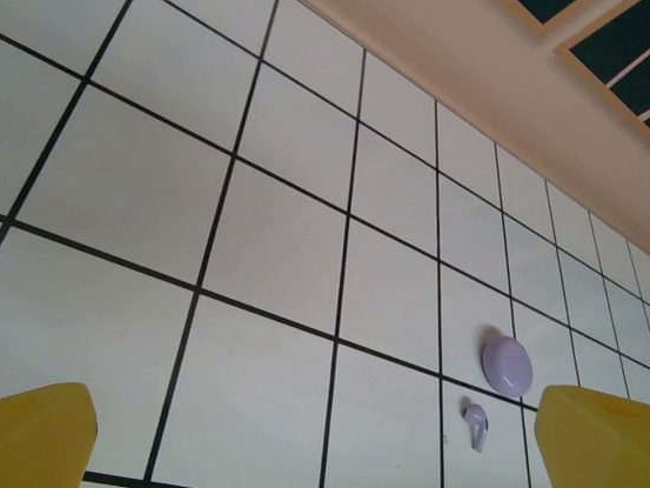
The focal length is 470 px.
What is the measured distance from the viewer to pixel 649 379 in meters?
0.567

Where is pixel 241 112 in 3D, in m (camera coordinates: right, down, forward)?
(-0.060, -0.095, 0.333)

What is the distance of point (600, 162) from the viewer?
60.3 centimetres

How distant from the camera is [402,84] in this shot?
1.563 ft

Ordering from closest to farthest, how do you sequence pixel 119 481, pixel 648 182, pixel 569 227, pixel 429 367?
pixel 119 481 → pixel 429 367 → pixel 569 227 → pixel 648 182

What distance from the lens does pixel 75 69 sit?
267 mm

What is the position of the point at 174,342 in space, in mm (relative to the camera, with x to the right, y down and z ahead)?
(-80, 53, 246)

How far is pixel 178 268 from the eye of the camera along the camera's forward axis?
0.261 meters

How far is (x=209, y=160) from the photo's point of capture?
11.85 inches

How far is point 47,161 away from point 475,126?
45.9 cm

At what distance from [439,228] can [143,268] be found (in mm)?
267

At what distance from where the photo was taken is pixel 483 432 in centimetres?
34.7

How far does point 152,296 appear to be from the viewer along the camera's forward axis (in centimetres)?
24.7

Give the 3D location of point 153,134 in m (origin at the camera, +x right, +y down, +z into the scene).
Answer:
(-0.106, -0.068, 0.282)

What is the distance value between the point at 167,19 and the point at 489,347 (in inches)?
13.97

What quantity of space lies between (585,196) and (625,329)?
0.609ft

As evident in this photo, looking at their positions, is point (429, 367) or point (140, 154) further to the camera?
point (429, 367)

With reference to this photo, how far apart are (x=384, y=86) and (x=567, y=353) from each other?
324mm

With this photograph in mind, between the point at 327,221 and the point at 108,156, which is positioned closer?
the point at 108,156

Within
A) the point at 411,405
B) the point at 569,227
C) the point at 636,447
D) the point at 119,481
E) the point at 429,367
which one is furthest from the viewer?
the point at 569,227

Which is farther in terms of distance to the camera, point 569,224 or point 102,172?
point 569,224

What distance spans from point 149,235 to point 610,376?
1.654 feet

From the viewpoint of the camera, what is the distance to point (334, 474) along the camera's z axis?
274mm
